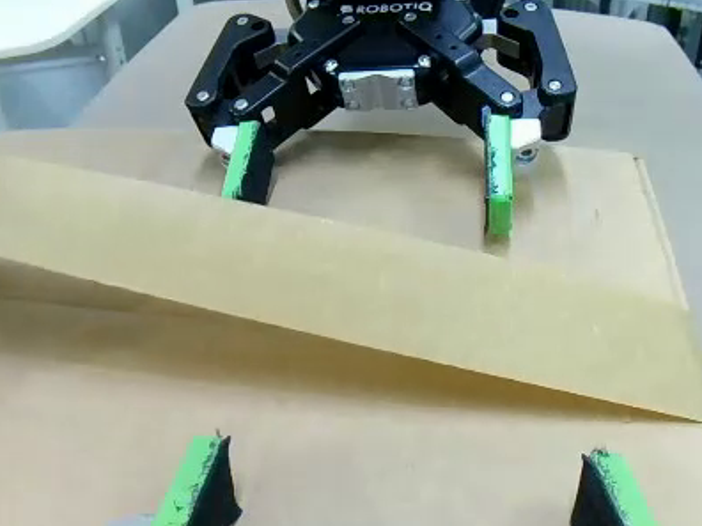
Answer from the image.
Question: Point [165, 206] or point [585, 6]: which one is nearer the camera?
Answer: point [165, 206]

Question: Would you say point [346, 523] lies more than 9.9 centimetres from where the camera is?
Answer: yes

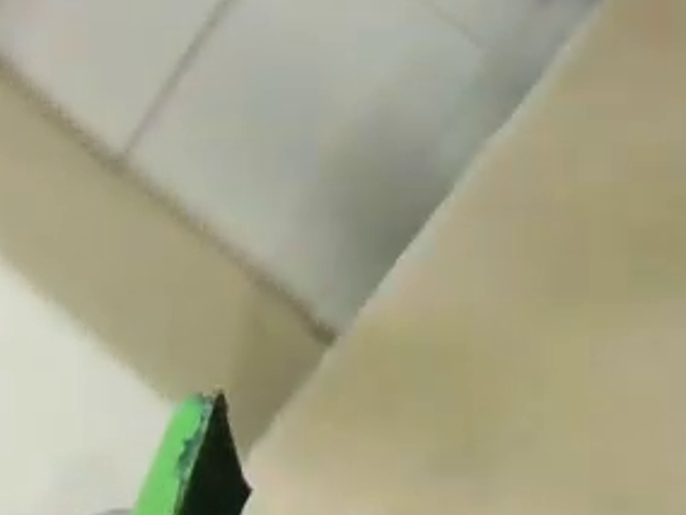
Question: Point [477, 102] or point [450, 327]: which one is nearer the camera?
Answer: point [450, 327]

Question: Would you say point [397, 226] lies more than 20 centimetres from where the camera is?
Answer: yes

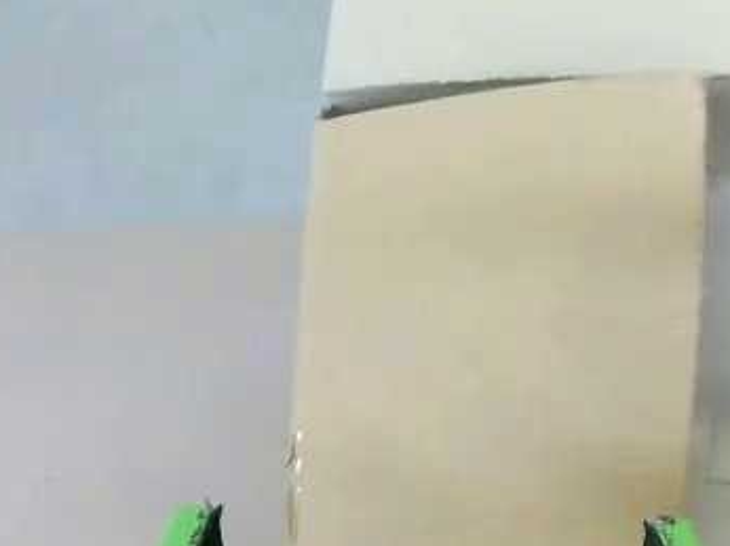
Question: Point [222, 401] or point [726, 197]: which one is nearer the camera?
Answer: point [726, 197]

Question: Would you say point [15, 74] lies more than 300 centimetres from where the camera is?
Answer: no

